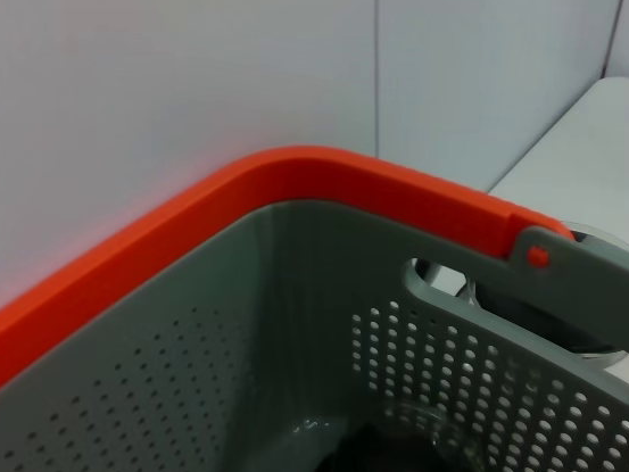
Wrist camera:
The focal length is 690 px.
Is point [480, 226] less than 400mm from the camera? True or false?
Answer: True
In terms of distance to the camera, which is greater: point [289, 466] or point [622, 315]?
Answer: Point [289, 466]
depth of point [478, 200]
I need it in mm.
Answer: About 272mm
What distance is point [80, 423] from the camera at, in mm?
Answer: About 286mm
